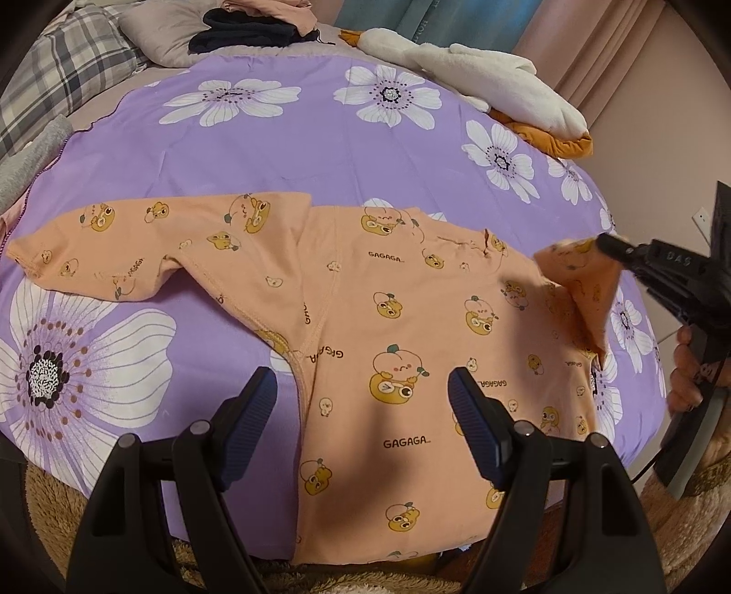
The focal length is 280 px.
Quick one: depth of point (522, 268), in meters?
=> The depth is 0.339 m.
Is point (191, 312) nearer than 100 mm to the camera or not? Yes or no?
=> no
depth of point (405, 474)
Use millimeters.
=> Estimated at 160 mm.
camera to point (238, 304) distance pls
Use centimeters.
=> I'd estimate 16.1 cm.
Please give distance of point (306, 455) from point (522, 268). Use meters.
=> It's about 0.341 m.
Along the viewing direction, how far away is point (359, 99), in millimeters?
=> 466 mm, roughly.
